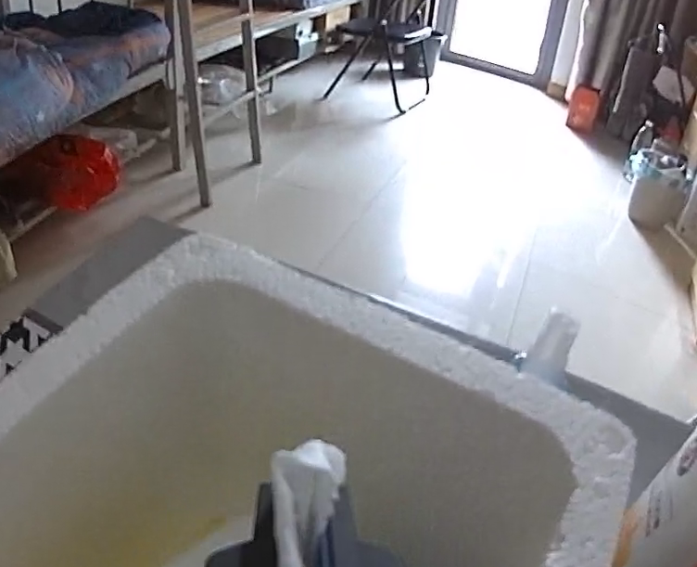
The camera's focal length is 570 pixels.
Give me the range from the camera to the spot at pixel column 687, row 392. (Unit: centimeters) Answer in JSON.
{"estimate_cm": 152.0}
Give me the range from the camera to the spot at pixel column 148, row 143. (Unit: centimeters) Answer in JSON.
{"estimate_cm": 204.2}
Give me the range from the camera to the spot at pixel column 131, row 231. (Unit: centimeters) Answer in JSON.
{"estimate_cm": 48.3}
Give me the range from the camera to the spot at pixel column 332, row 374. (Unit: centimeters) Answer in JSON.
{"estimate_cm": 18.5}
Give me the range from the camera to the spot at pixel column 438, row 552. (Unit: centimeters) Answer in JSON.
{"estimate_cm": 18.9}
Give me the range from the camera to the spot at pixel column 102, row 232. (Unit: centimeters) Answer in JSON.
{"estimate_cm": 170.3}
